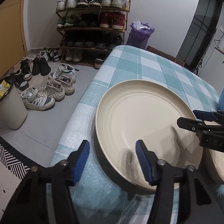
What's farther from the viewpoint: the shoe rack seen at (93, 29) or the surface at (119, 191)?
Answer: the shoe rack seen at (93, 29)
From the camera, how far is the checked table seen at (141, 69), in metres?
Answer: 0.288 metres
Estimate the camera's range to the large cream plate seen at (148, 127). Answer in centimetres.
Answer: 16.4 centimetres
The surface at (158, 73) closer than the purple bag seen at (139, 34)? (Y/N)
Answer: Y
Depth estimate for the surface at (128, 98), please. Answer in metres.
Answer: 0.187 metres
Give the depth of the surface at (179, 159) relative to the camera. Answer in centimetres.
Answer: 13.5 centimetres
